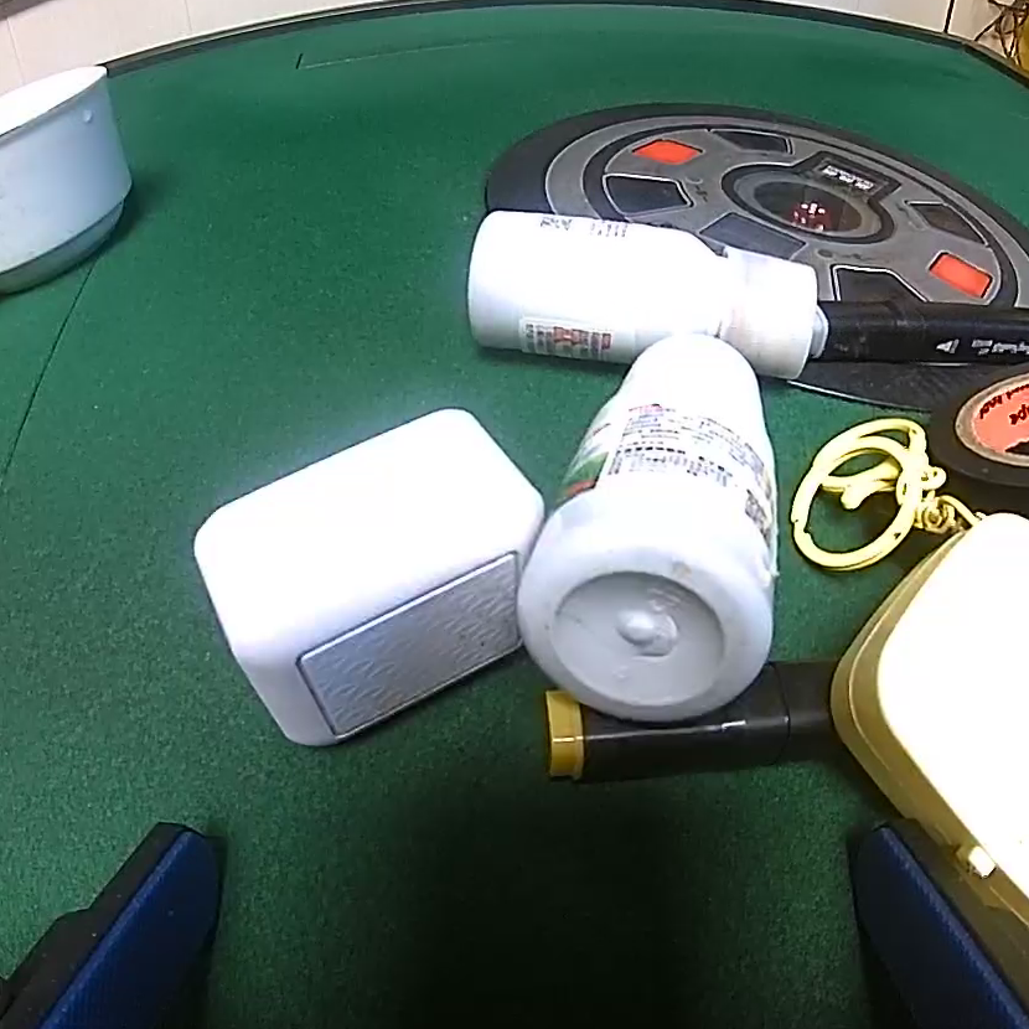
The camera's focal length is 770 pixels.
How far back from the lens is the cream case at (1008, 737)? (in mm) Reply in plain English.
From where the picture was taken, the cream case at (1008, 737) is about 89 mm away.

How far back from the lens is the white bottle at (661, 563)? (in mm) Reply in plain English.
From where the picture was taken, the white bottle at (661, 563) is about 90 mm away.

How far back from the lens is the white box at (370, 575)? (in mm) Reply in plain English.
From where the picture was taken, the white box at (370, 575) is about 97 mm away.

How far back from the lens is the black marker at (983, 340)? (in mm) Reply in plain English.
From where the picture was taken, the black marker at (983, 340) is about 178 mm away.

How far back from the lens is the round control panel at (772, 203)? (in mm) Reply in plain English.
From where the picture was taken, the round control panel at (772, 203) is about 233 mm away.

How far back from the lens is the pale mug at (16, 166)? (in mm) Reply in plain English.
From where the picture was taken, the pale mug at (16, 166) is about 173 mm away.

